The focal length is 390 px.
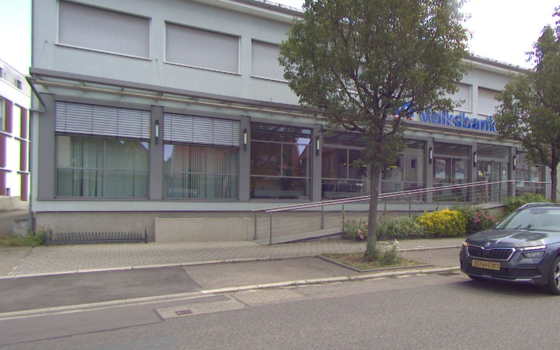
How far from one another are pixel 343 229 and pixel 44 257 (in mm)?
8479

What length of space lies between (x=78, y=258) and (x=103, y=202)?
3.52 m

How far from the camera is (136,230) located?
12.7 meters

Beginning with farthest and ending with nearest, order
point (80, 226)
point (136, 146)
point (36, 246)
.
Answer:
point (136, 146) > point (80, 226) > point (36, 246)

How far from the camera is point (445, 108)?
999 centimetres

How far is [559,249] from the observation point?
20.4 ft

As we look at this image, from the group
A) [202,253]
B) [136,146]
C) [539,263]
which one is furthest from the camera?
[136,146]

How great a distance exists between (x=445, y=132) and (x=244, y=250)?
1203 cm

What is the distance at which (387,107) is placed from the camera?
9135 millimetres

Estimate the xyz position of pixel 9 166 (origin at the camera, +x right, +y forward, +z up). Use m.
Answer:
(-23.64, 36.49, 0.64)

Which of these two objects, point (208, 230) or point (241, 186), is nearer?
point (208, 230)

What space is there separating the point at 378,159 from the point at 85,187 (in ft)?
29.2

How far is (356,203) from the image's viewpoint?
1577 centimetres

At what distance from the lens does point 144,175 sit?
12.8m

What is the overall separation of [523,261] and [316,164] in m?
9.49

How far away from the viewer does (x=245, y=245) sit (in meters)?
11.2

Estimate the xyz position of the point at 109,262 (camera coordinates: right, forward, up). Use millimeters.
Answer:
(-3676, 8664, -1834)

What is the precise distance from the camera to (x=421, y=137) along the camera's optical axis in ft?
57.0

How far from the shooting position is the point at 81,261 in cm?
874

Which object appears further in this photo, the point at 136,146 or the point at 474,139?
the point at 474,139

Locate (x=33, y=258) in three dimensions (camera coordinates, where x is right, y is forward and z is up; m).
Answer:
(-5.44, 9.03, -1.79)

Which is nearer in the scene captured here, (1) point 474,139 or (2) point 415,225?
(2) point 415,225

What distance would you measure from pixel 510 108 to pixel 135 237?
13137 mm
